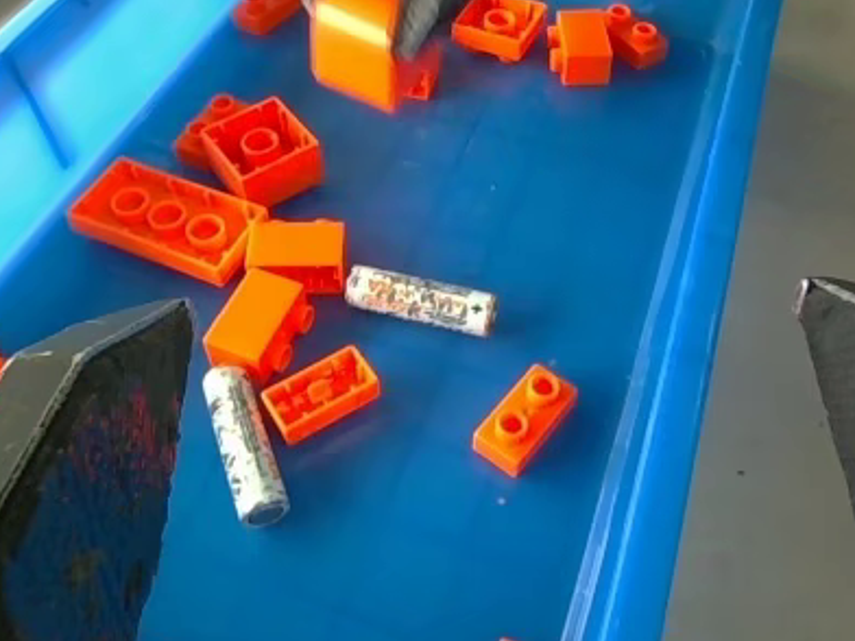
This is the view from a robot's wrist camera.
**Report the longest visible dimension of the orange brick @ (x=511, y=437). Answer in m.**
about 0.03 m

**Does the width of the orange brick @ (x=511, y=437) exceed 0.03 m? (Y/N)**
N

